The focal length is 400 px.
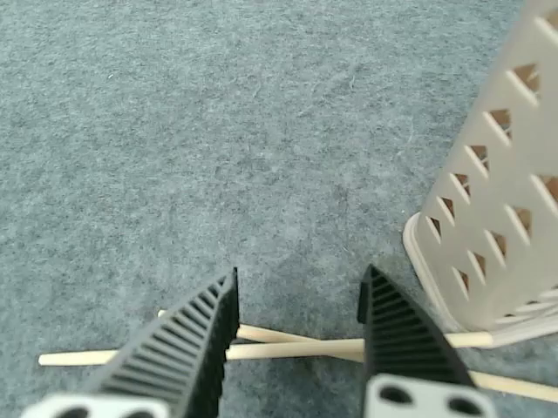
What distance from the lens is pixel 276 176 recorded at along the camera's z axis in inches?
8.10

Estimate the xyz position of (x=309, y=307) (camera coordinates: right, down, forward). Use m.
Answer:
(0.017, 0.046, 0.179)

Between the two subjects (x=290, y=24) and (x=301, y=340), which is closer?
(x=301, y=340)

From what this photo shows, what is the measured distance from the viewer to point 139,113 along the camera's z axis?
0.220 m

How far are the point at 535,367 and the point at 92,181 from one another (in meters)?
0.215

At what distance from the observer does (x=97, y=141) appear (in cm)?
21.1

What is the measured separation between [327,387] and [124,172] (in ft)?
0.462

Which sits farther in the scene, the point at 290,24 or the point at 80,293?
the point at 290,24

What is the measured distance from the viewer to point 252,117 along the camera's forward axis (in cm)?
22.1

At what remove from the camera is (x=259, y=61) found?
238mm

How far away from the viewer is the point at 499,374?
16.0 centimetres

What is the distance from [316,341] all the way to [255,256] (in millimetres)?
48

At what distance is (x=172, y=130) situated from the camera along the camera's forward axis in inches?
8.49

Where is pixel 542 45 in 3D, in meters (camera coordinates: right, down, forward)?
(0.064, -0.038, 0.093)

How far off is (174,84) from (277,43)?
6.9cm

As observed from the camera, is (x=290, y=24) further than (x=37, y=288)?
Yes

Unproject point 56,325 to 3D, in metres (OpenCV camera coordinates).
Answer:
(-0.094, 0.052, 0.173)

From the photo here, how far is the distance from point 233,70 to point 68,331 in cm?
16.2

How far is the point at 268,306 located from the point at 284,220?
4.2cm

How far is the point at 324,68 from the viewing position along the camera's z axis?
9.38 inches

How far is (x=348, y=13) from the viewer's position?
0.257 m
